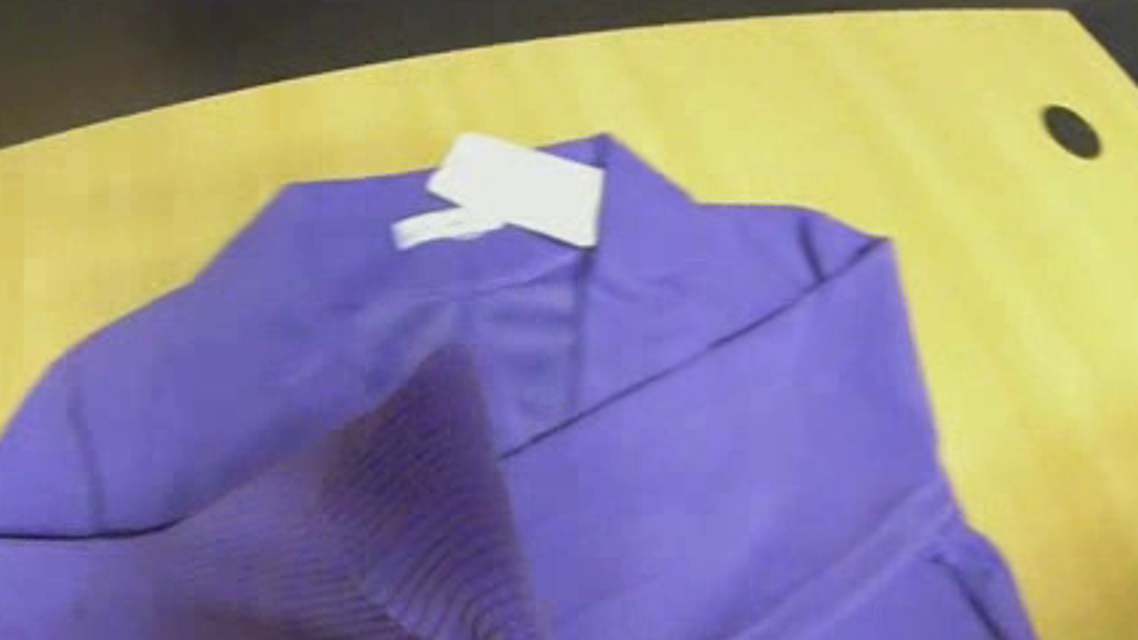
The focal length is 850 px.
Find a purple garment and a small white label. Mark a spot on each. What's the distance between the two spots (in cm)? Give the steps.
Purple garment: at (529, 452), depth ≈ 38.8 cm
Small white label: at (542, 193), depth ≈ 46.4 cm
Gap in the image plane ≈ 15.0 cm
Depth gap = 46.4 − 38.8 = 7.6 cm
Total distance = √(gap in the image plane² + depth gap²) = √(15.0² + 7.6²) = 16.8 cm
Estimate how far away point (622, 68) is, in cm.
52.8
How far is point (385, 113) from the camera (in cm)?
49.8
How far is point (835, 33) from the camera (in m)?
0.565
